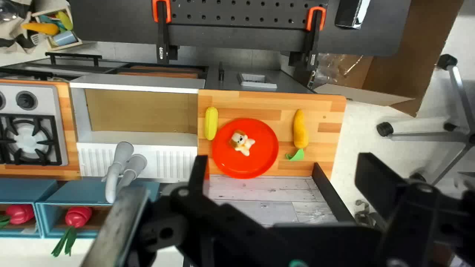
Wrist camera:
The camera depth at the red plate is 28.9 in.
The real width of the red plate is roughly 6.9 in.
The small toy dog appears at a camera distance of 27.1 in.
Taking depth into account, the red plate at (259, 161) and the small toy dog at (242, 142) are 3.4 in apart.
